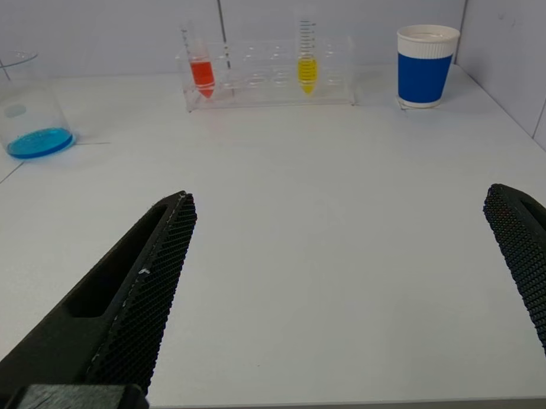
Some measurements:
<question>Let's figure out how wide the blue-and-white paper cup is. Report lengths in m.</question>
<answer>0.063</answer>
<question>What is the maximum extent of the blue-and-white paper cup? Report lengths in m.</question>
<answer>0.107</answer>
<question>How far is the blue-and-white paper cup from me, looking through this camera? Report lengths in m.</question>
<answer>0.457</answer>
